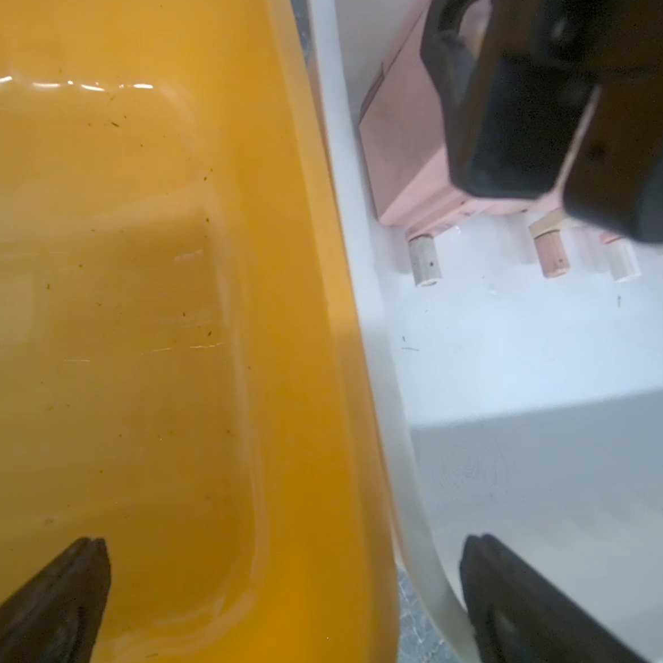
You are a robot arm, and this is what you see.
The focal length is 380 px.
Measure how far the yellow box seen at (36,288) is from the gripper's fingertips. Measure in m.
Distance is 0.126 metres.
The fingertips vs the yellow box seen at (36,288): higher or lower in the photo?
In the photo, the fingertips appear lower than the yellow box seen at (36,288).
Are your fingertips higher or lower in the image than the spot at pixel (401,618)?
In the image, the fingertips appear higher than the spot at pixel (401,618).
